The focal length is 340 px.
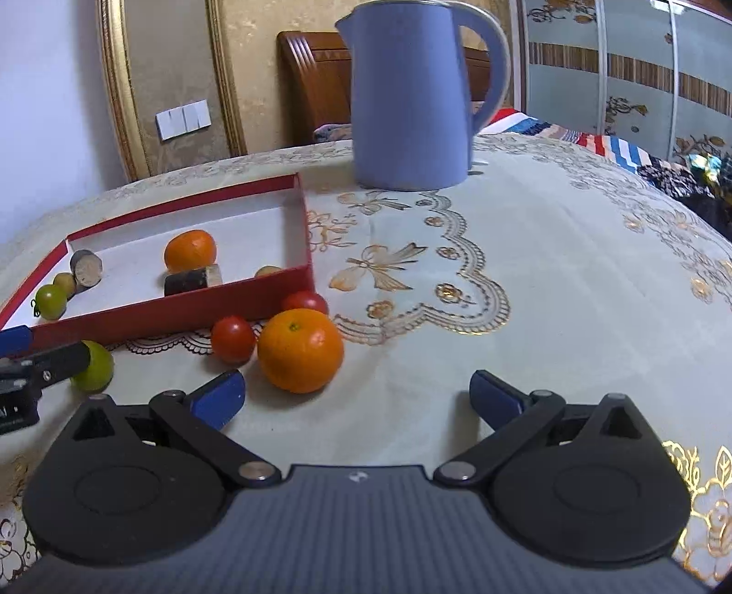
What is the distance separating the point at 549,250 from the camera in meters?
0.258

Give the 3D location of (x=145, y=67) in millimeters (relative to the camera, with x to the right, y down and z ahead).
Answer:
(-651, -680, 683)

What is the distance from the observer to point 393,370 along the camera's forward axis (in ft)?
0.572

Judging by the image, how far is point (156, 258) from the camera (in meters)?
0.296

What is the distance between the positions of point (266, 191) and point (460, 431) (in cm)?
30.7

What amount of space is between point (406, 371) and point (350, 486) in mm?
121

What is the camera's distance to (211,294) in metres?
0.190

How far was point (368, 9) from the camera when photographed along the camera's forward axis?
27.9 cm

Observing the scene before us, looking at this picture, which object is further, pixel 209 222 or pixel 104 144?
pixel 104 144

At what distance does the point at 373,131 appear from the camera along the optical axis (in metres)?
0.364

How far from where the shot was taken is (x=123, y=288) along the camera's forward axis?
258mm

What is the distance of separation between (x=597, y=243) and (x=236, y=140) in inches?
43.80

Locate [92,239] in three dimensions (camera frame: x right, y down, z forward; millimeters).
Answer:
(-338, -69, 319)

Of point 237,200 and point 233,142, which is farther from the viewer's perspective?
point 233,142

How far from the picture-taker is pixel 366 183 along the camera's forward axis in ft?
1.324

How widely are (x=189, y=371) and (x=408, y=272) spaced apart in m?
0.161

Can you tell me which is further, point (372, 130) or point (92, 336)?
point (372, 130)

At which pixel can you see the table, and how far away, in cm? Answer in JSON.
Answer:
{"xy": [550, 273], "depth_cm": 23.2}
